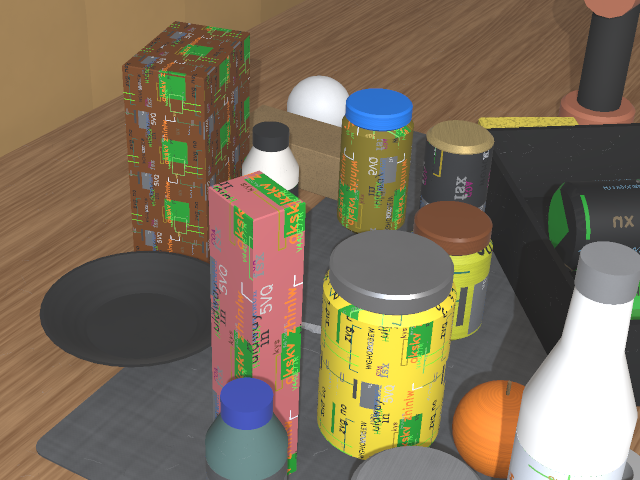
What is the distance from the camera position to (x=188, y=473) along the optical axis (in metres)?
0.70

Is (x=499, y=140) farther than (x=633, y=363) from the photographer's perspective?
Yes

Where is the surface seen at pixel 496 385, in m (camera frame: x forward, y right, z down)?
(0.702, 0.115, 0.095)

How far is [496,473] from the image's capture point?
0.69m

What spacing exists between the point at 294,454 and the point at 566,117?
55.0 centimetres

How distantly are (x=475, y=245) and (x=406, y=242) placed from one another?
0.11 metres

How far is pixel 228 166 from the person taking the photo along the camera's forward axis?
907 mm

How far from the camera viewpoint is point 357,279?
659 mm

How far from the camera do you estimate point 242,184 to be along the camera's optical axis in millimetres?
614

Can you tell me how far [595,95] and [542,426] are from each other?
633 millimetres

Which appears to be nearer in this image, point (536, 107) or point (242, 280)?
point (242, 280)

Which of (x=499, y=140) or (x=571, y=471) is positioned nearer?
(x=571, y=471)

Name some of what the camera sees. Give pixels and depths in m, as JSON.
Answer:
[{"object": "plate", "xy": [131, 309], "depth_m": 0.848}, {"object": "ball", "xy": [319, 100], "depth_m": 1.071}]

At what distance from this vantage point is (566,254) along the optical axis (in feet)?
2.95

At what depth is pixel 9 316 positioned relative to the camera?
0.84 metres

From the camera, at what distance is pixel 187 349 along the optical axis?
0.80 meters

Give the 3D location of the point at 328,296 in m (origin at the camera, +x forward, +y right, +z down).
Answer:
(0.676, 0.005, 0.035)

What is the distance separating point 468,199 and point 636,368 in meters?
0.18
